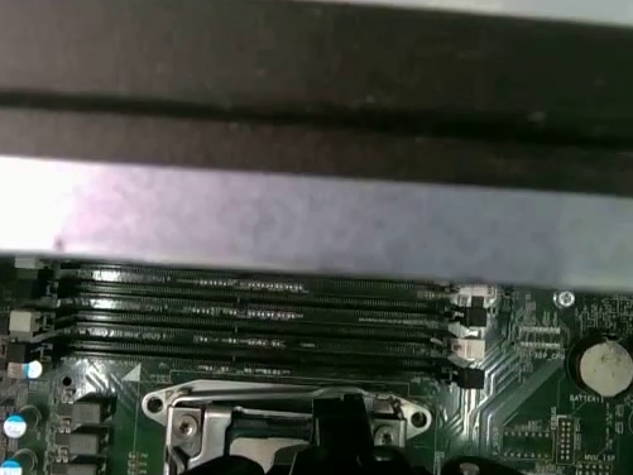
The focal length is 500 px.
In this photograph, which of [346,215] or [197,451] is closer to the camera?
[346,215]

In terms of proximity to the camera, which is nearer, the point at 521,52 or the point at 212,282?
the point at 521,52

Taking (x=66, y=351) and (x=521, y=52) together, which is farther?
(x=66, y=351)

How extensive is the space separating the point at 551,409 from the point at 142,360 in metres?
0.149

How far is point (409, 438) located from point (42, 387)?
132mm

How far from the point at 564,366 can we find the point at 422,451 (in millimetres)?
61

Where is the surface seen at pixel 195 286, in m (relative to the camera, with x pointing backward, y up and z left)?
(-0.178, -0.017, 0.043)

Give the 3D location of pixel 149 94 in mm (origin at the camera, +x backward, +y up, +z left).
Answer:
(-32, 9, 11)

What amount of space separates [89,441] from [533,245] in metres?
0.178

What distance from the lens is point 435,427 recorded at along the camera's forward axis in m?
0.182

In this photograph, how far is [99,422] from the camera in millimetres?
170

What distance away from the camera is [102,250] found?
1.29 inches

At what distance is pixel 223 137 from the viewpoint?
33mm

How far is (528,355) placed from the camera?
185mm

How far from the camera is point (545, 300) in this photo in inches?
7.32

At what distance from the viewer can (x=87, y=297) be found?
175 millimetres

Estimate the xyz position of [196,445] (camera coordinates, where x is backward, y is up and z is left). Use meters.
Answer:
(-0.173, -0.071, 0.041)

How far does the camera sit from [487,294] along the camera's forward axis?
18.5cm

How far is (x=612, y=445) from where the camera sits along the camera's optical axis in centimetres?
18.5

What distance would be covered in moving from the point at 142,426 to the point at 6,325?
6.0cm

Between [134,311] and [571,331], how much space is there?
6.26 inches
